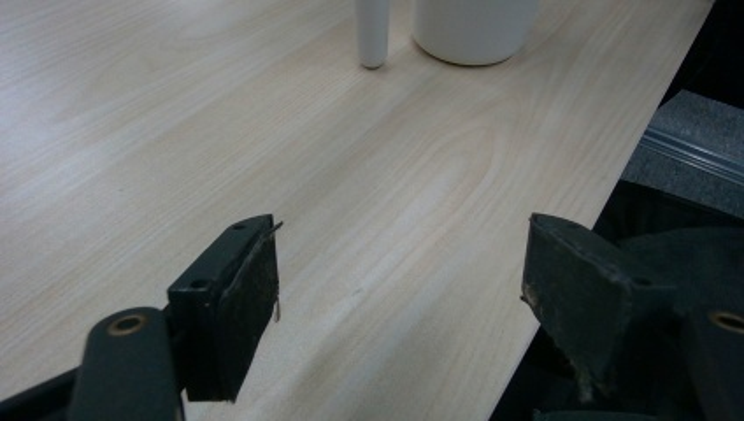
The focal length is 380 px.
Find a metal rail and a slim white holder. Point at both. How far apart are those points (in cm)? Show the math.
Metal rail: pixel (692, 149), depth ≈ 101.9 cm
Slim white holder: pixel (371, 34), depth ≈ 20.9 cm
Difference across the image ≈ 86.7 cm
Depth difference = 101.9 - 20.9 = 81.0 cm
Straight-line distance = √(difference across the image² + depth difference²) = √(86.7² + 81.0²) = 118.7 cm
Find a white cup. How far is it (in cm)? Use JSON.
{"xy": [474, 30], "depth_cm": 20.6}
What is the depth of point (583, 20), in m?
0.26
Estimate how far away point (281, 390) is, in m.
0.12
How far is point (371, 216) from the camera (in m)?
0.16
